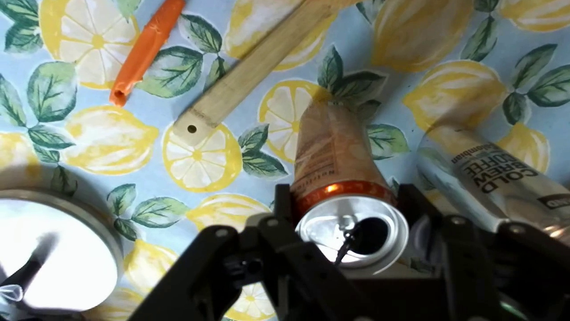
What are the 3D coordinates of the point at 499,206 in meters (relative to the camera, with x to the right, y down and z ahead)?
(0.129, 0.026, 0.198)

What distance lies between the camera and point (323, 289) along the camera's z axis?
3.22 inches

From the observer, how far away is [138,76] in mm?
257

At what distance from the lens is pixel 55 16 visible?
244 millimetres

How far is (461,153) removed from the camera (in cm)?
24.9

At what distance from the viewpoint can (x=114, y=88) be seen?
26.2 cm

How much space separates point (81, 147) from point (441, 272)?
0.989 feet

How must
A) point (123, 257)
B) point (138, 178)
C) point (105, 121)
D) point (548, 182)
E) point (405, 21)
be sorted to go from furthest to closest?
1. point (123, 257)
2. point (138, 178)
3. point (105, 121)
4. point (405, 21)
5. point (548, 182)

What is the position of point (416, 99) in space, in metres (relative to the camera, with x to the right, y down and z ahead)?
(0.112, -0.055, 0.284)

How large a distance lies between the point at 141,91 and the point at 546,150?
1.227 feet

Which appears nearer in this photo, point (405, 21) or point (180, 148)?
point (405, 21)

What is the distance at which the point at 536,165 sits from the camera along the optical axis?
319 mm

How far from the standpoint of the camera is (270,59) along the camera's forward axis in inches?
10.17

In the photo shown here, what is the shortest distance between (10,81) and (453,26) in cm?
35.7

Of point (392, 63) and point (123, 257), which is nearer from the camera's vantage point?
point (392, 63)

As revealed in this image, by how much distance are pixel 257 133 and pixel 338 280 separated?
8.52 inches

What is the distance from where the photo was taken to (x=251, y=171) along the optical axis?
30.7 centimetres

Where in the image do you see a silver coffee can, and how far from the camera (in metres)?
[490, 178], 0.216 metres
